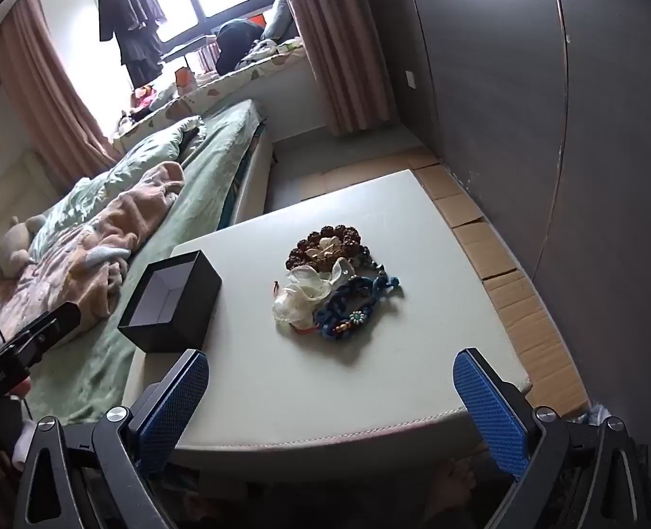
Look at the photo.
How far back from the lens is the point at (120,330)? A rough figure will do. Answer in a sentence.

The point at (120,330) sits 287 millimetres from the camera.

Can you tell how far the point at (172,173) is from the camera? A rough figure will do. Answer in a sentence.

The point at (172,173) appears at a camera distance of 738 millimetres.

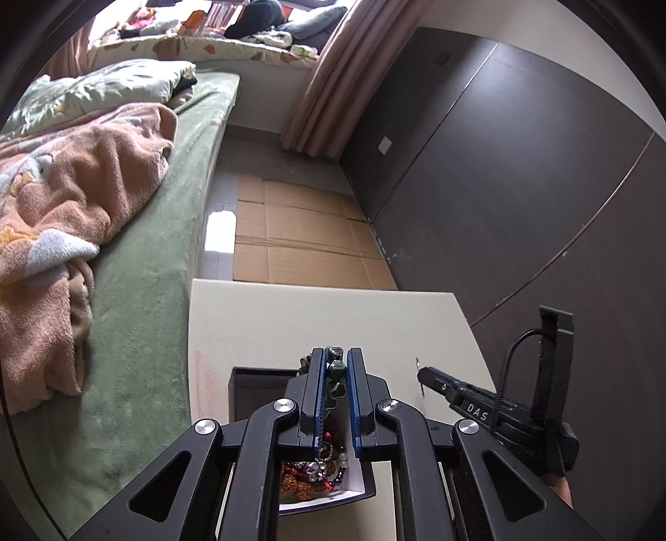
How far back from the lens is the point at (234,306)? A rough figure will do. Answer in a sentence.

The point at (234,306) sits 261 millimetres from the camera.

Can you tell how far the point at (294,193) is from the camera? A rough figure will do. Answer in a sentence.

The point at (294,193) appears at a camera distance of 1215 millimetres.

